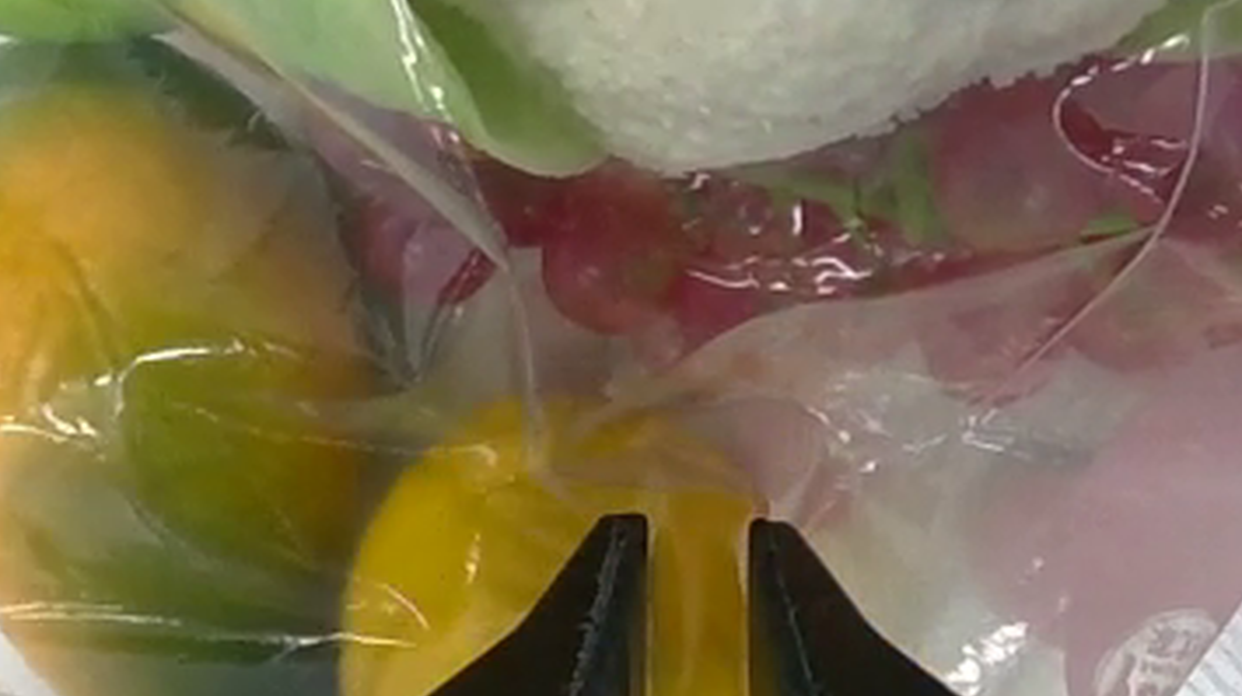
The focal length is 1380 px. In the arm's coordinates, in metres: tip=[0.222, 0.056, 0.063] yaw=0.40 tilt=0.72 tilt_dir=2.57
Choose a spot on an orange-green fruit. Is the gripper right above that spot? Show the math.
Orange-green fruit: at (110, 327)
Where the gripper would land: (694, 553)
Offset right in the picture ≈ -0.073 m
Offset up in the picture ≈ 0.021 m
Picture right, in the arm's axes = (cos(yaw), sin(yaw)) = (cos(0.40), sin(0.40)) = (0.921, 0.389)
Picture up, in the arm's axes = (-sin(yaw), cos(yaw)) = (-0.389, 0.921)
Move = offset right * picture right + offset up * picture up = -0.073 * (0.921, 0.389) + 0.021 * (-0.389, 0.921) = (-0.075, -0.009) m
New position = tip + move = (0.222, 0.056) + (-0.075, -0.009) = (0.147, 0.047) m
Distance to move = sqrt((-0.075)^2 + (-0.009)^2) = 0.076 m
Lined up (within 0.02 m)? 0.076 >= 0.02, so no
